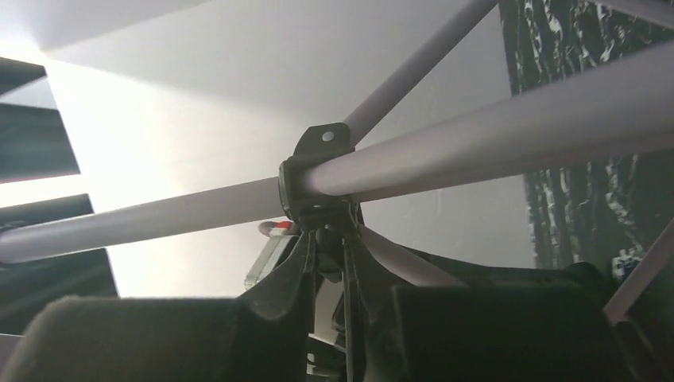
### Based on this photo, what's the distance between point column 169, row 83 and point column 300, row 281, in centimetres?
77.3 centimetres.

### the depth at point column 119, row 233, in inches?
6.9 inches.

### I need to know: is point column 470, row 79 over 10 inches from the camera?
Yep.

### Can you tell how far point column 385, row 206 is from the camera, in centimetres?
69.4 centimetres.

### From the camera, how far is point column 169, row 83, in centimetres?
72.9 centimetres.

